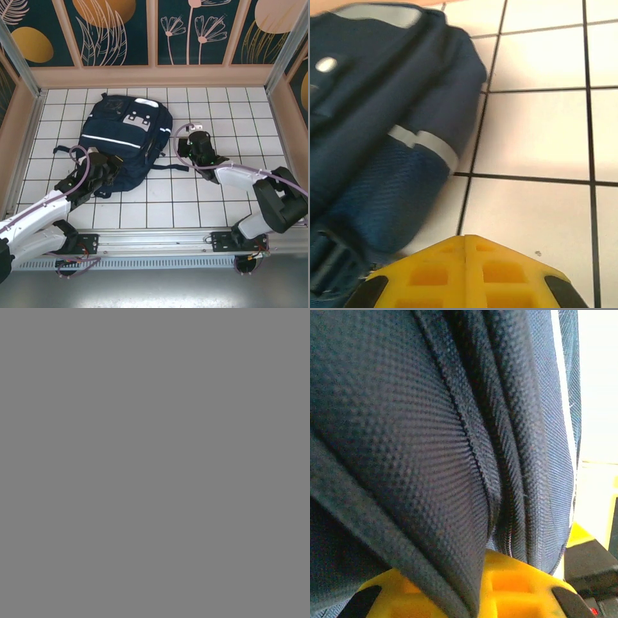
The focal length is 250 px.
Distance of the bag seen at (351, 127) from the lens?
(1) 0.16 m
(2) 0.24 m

1

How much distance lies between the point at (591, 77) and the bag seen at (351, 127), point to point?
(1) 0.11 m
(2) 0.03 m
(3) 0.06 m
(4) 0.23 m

4

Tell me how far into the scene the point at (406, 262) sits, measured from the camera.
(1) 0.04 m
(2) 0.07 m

2

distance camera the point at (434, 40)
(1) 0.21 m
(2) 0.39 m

1

